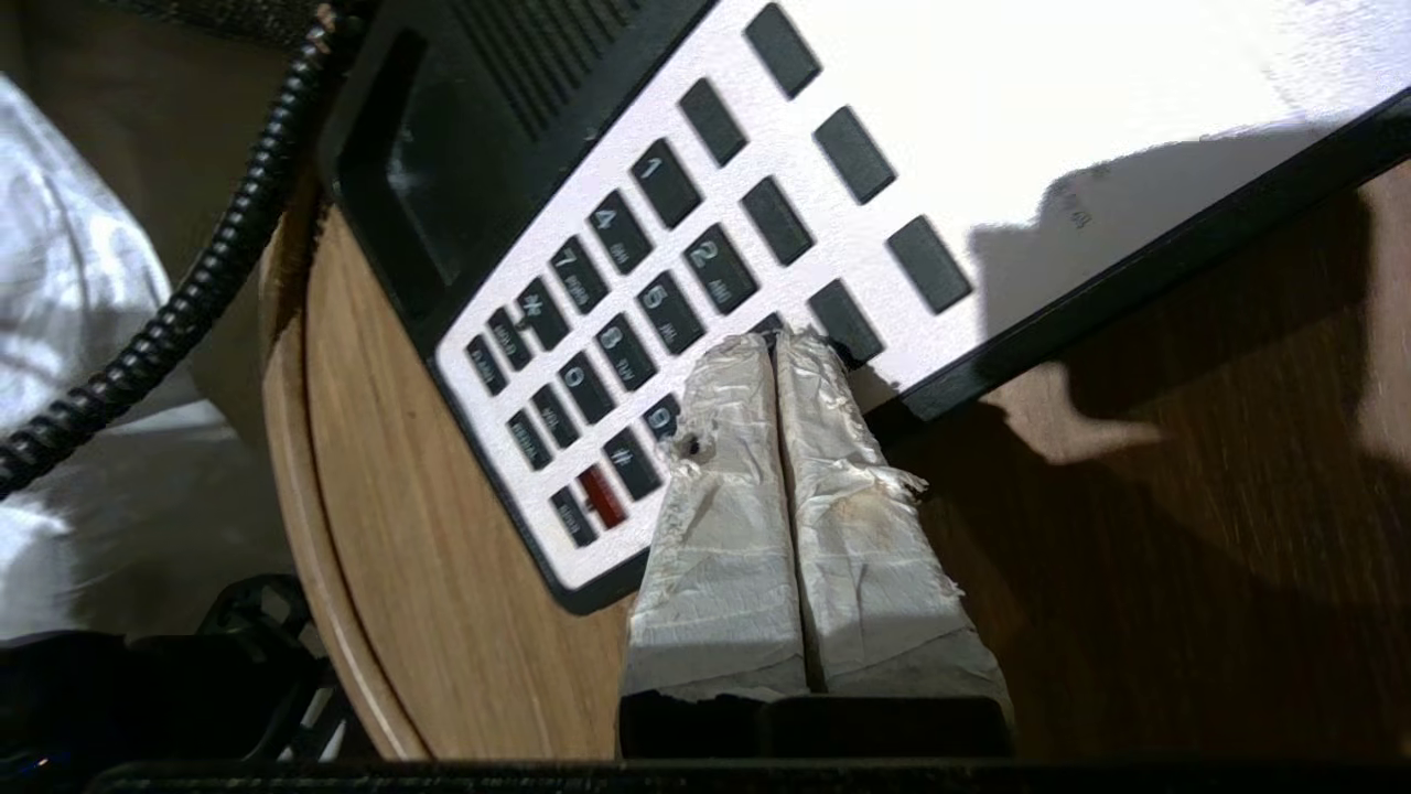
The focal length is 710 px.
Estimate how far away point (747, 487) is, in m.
0.088
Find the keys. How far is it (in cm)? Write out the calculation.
Location: (658, 314)
Endpoints: (650, 282), (689, 345)
Size in the image = sqrt((689 - 650)^2 + (345 - 282)^2) = 74 px
Physical size ≈ 1.5 cm
Distance = focal length * physical size / size in the image = 710 * 1.5 / 74 = 14.4 cm
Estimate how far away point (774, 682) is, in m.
0.068
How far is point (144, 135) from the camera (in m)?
0.371
